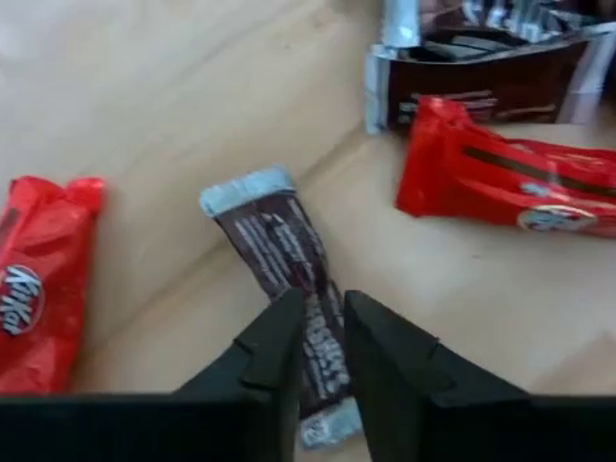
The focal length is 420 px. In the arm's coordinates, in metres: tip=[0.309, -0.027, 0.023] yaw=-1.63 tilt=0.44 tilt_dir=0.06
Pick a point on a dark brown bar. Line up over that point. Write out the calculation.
Dark brown bar: at (281, 250)
Spot straight below the gripper: (322, 301)
Gap right in the picture ≈ -0.013 m
Gap up in the picture ≈ 0.016 m
Picture right, in the arm's axes = (cos(yaw), sin(yaw)) = (cos(-1.63), sin(-1.63)) = (-0.059, -0.998)
Picture up, in the arm's axes = (-sin(yaw), cos(yaw)) = (0.998, -0.059)
Move = gap right * picture right + gap up * picture up = -0.013 * (-0.059, -0.998) + 0.016 * (0.998, -0.059) = (0.017, 0.012) m
Goal = tip + move = (0.309, -0.027) + (0.017, 0.012) = (0.326, -0.015) m
Length of the move = sqrt(0.017^2 + 0.012^2) = 0.021 m
Lined up to begin with (within 0.02 m)? 0.021 >= 0.02, so no
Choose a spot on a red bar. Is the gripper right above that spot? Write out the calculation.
Red bar: at (10, 308)
Spot straight below the gripper: (322, 301)
Gap right in the picture ≈ -0.097 m
Gap up in the picture ≈ -0.002 m
Picture right, in the arm's axes = (cos(yaw), sin(yaw)) = (cos(-1.63), sin(-1.63)) = (-0.059, -0.998)
Picture up, in the arm's axes = (-sin(yaw), cos(yaw)) = (0.998, -0.059)
Move = gap right * picture right + gap up * picture up = -0.097 * (-0.059, -0.998) + (-0.002) * (0.998, -0.059) = (0.004, 0.097) m
Goal = tip + move = (0.309, -0.027) + (0.004, 0.097) = (0.313, 0.070) m
Length of the move = sqrt(0.004^2 + 0.097^2) = 0.097 m
Lined up (within 0.02 m)? 0.097 >= 0.02, so no
